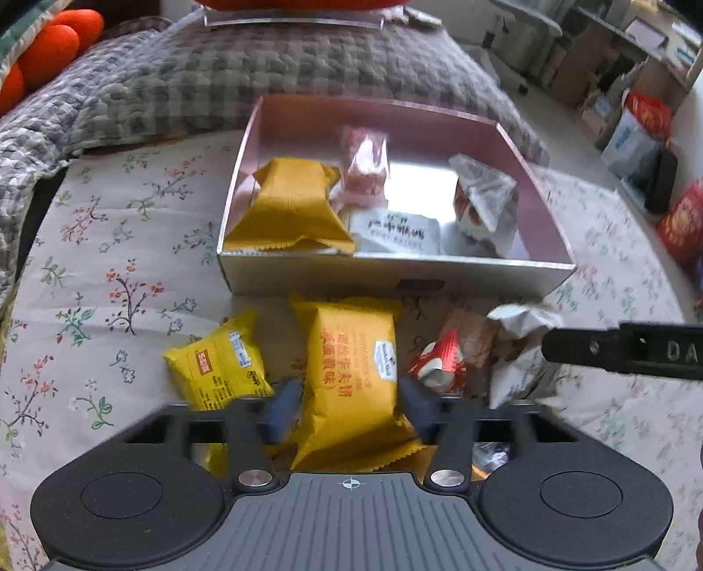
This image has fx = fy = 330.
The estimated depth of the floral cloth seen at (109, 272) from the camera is 20.0 centimetres.
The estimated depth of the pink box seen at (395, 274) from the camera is 20.1 centimetres.
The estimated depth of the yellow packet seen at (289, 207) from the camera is 17.9 centimetres.
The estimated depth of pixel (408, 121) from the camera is 29.4 centimetres.
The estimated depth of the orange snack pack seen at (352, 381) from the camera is 15.1 centimetres.
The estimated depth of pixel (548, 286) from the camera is 22.9 centimetres.
